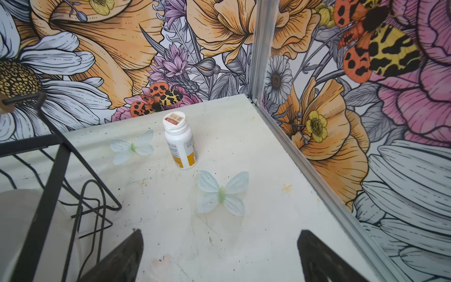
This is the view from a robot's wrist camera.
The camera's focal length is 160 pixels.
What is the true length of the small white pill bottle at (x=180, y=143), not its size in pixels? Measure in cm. About 10.9 cm, I think.
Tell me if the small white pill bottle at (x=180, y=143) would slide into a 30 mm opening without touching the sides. No.
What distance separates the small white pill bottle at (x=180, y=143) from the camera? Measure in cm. About 27.7 cm.
